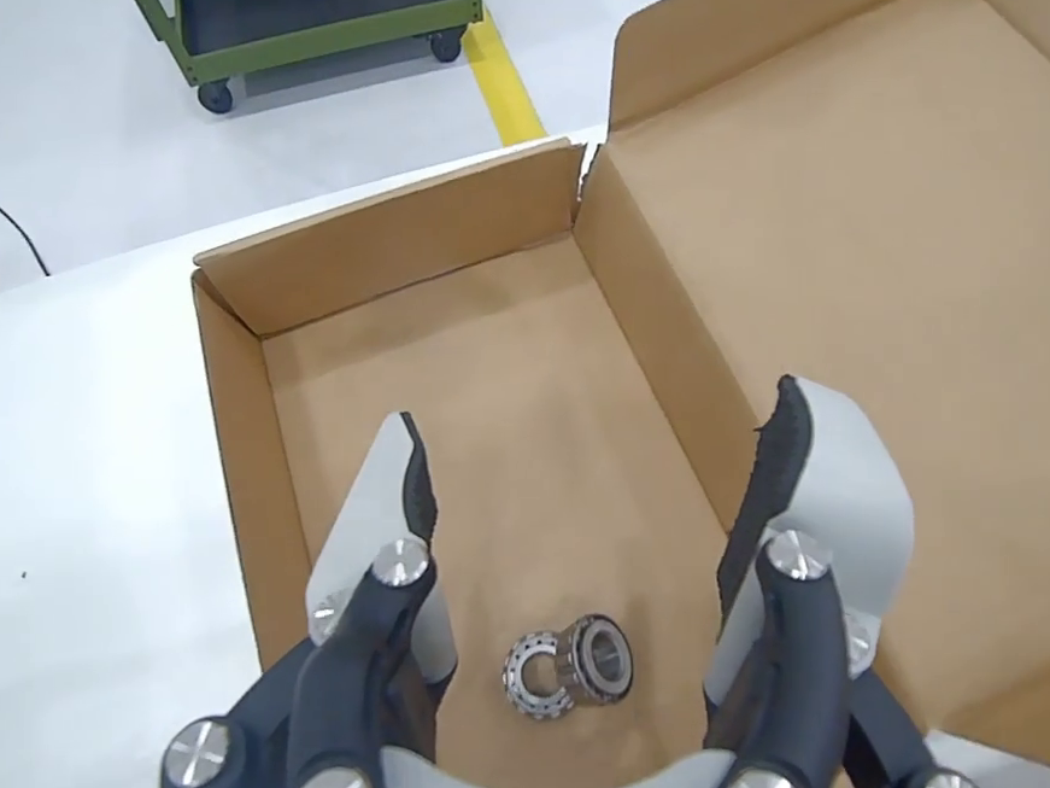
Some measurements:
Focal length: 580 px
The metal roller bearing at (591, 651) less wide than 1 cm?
Nope.

